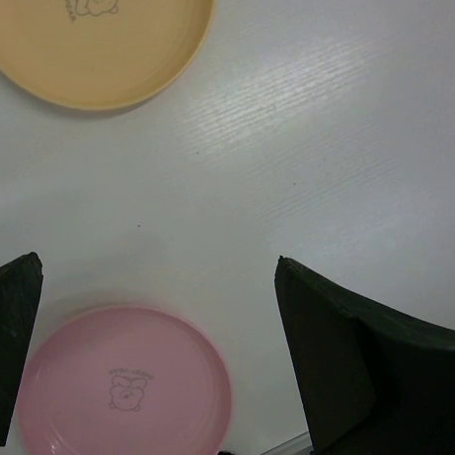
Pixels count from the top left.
remaining fingertip advance to the pale orange plate located at x=84, y=44: 24 cm
the pink plate located at x=126, y=381 left/right from fingers: left: 4 cm
the pink plate located at x=126, y=381 forward separation from the jaw tips along the approach axis: 4 cm
